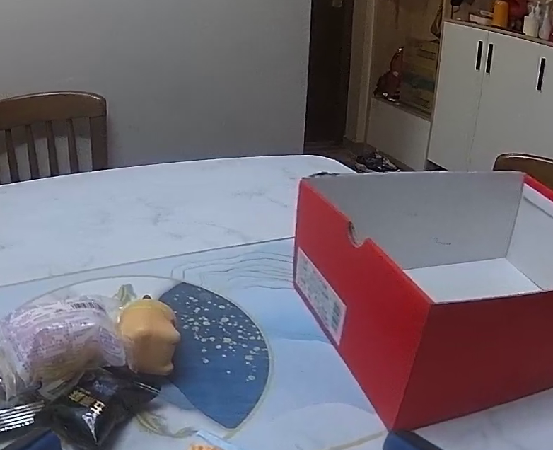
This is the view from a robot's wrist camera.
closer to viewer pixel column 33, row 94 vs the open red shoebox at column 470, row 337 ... open red shoebox at column 470, row 337
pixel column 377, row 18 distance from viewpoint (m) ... 3.1
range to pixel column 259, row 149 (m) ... 1.6
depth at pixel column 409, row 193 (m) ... 0.5
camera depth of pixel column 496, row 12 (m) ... 2.4
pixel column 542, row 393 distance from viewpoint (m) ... 0.4
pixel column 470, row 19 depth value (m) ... 2.5
